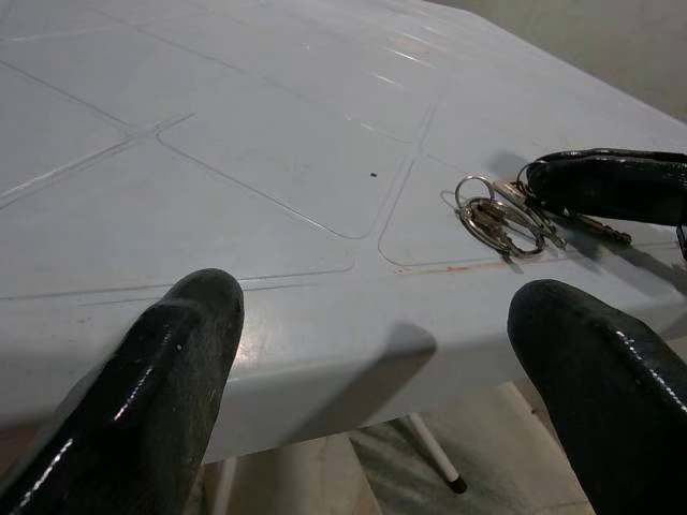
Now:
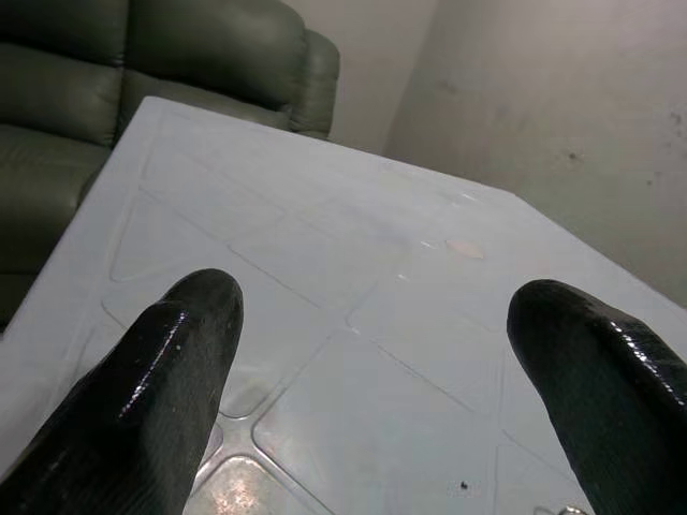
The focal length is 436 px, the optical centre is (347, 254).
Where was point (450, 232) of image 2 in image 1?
[392, 32]
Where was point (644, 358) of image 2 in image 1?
on the gripper
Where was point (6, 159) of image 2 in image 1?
out of view
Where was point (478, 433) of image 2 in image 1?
[395, 150]
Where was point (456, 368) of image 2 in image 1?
[380, 112]
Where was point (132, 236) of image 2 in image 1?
out of view
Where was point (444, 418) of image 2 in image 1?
[361, 139]
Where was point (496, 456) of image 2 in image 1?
[411, 163]
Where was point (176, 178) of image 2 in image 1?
out of view
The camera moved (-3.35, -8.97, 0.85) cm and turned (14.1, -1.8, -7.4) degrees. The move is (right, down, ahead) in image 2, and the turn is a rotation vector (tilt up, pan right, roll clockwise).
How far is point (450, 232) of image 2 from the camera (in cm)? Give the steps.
Match in image 1: (392, 32)
Lens distortion: small
Without the rotation = (392, 32) rotated by (-14.1, 1.8, 7.4) degrees = (421, 161)
Parallax in y = 161 − 232 = -71 px
Pixels from centre = 161 − 254 = -93 px
Depth = (focal length × move down − pixels from centre × move ahead) / parallax = (436 × (-8.97) − (-93) × 0.85) / (-71) = (-3910.92 − (-79.05)) / (-71) = -3831.87 / (-71) = 54.0 cm
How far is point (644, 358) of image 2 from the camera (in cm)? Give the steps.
Match in image 1: it moves with the camera, so can't triangulate
Depth ≈ 6.7 cm
